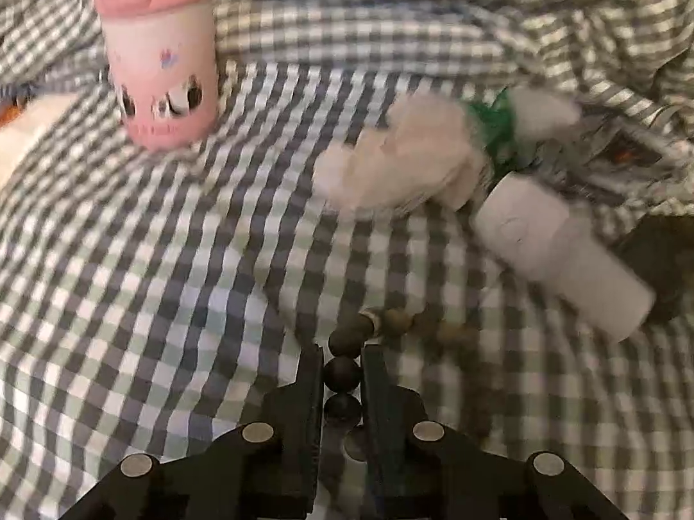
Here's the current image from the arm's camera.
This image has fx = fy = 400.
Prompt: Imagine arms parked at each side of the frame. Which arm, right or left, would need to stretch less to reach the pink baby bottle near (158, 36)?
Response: left

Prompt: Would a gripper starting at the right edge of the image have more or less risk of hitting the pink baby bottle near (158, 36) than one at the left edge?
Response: less

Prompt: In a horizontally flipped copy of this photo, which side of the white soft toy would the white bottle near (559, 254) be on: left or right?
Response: left

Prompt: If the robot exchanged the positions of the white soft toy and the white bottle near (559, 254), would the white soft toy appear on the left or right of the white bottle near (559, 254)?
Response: right

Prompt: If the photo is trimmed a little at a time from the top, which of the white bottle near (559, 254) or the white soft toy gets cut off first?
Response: the white soft toy

